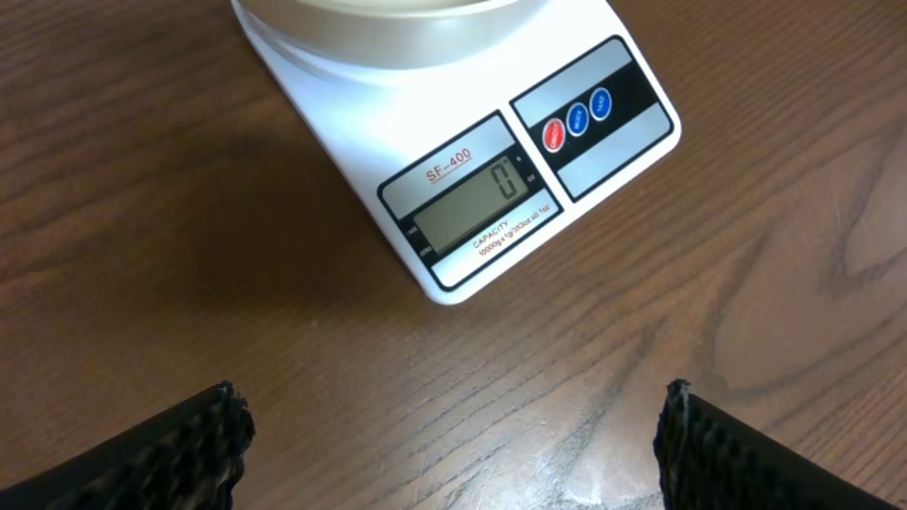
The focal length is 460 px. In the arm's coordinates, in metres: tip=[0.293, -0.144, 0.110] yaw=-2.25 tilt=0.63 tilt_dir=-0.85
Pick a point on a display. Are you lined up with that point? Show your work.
Display: at (492, 189)
Where the gripper would land, going straight down: (423, 371)
Offset right in the image ~ 0.029 m
Offset up in the image ~ 0.081 m
Image right, in the arm's axes = (cos(yaw), sin(yaw)) = (cos(-2.25), sin(-2.25)) = (-0.628, -0.778)
Image up, in the arm's axes = (-sin(yaw), cos(yaw)) = (0.778, -0.628)
Move = offset right * image right + offset up * image up = 0.029 * (-0.628, -0.778) + 0.081 * (0.778, -0.628) = (0.045, -0.073) m
New position = tip + move = (0.293, -0.144) + (0.045, -0.073) = (0.338, -0.217) m
Length of the move = sqrt(0.045**2 + (-0.073)**2) = 0.086 m
Lined up (within 0.02 m)? 0.086 >= 0.02, so no
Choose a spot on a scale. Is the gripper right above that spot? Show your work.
Scale: at (483, 143)
Where the gripper would land, going straight down: (423, 371)
Offset right in the image ~ 0.024 m
Offset up in the image ~ 0.101 m
Image right, in the arm's axes = (cos(yaw), sin(yaw)) = (cos(-2.25), sin(-2.25)) = (-0.628, -0.778)
Image up, in the arm's axes = (-sin(yaw), cos(yaw)) = (0.778, -0.628)
Move = offset right * image right + offset up * image up = 0.024 * (-0.628, -0.778) + 0.101 * (0.778, -0.628) = (0.064, -0.082) m
New position = tip + move = (0.293, -0.144) + (0.064, -0.082) = (0.357, -0.226) m
Length of the move = sqrt(0.064**2 + (-0.082)**2) = 0.104 m
Lined up (within 0.02 m)? 0.104 >= 0.02, so no
